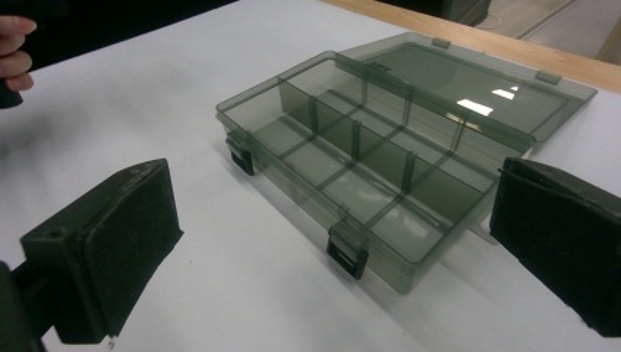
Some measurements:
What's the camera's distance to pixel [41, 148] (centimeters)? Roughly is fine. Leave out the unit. 31
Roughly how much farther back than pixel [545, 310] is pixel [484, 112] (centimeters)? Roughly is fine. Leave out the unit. 11
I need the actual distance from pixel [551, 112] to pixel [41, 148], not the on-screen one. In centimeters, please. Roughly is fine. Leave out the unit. 48
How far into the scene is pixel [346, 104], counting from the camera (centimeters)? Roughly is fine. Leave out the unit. 31
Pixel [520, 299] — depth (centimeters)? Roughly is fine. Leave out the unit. 18
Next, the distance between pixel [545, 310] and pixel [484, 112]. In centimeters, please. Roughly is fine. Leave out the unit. 18
